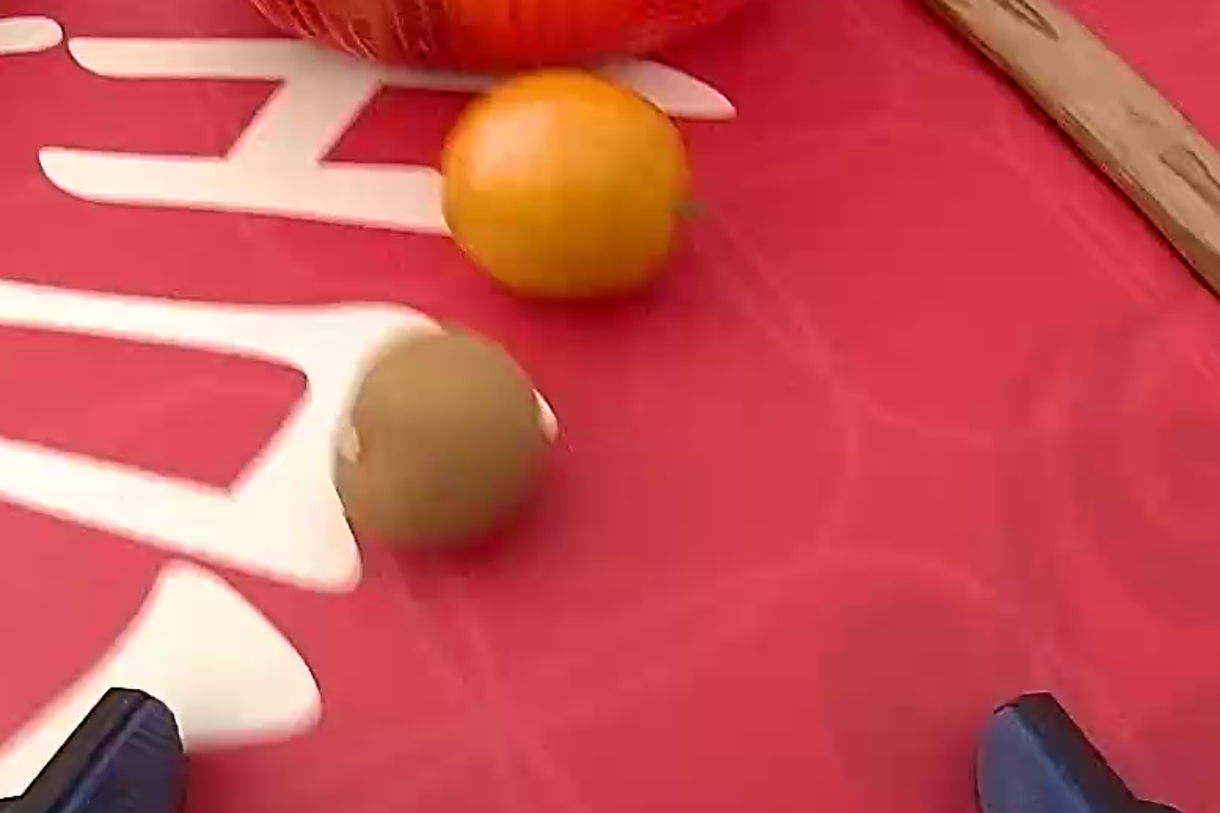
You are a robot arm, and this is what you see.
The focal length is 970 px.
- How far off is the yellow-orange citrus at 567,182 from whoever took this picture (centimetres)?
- about 12.7 centimetres
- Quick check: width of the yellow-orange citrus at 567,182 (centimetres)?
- about 3.5 centimetres
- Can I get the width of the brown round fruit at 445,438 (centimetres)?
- about 2.6 centimetres
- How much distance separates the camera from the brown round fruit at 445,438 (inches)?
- about 4.4 inches
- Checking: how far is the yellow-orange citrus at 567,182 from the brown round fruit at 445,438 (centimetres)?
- about 4.0 centimetres
